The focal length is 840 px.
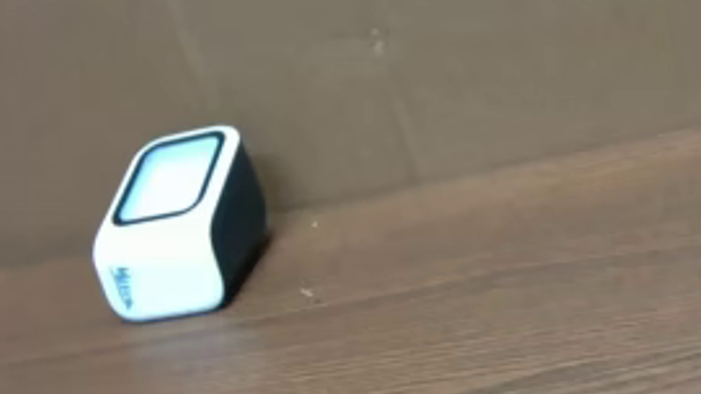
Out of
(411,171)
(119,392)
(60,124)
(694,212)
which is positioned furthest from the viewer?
(60,124)

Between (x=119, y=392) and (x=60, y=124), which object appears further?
(x=60, y=124)

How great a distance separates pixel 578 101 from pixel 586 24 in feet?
0.189

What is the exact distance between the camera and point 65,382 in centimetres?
55.9

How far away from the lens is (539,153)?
62.2 centimetres

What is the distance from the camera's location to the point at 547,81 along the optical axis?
596mm

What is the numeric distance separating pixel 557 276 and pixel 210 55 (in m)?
0.331

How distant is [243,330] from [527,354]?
0.199 metres

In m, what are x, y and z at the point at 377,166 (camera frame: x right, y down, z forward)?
(0.024, -0.024, 0.664)

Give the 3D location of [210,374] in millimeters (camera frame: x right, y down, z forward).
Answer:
(-79, 104, 507)

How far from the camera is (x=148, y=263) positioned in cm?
57.4

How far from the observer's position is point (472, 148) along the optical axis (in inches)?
25.00

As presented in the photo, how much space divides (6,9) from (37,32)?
0.028 metres

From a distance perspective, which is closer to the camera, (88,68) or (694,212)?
(694,212)

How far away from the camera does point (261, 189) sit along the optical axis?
651mm

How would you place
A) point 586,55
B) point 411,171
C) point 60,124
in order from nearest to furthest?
1. point 586,55
2. point 411,171
3. point 60,124

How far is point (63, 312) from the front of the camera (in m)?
0.664

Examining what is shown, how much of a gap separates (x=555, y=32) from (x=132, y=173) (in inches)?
12.55

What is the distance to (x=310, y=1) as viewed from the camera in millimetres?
618

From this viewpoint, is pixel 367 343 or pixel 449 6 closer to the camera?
pixel 367 343

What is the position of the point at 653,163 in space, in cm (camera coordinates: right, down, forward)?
(20.9, -2.3, 55.4)

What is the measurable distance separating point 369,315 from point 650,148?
24.0 cm

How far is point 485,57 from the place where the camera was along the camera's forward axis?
0.600 meters
